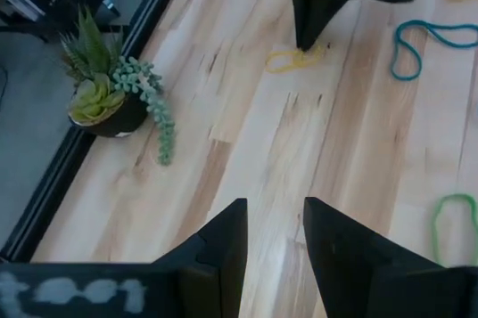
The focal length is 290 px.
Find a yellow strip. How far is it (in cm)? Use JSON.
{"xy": [304, 60], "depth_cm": 35.1}
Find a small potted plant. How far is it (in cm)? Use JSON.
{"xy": [119, 93], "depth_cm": 34.5}
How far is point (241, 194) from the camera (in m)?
0.309
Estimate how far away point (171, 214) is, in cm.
33.0
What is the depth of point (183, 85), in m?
0.404
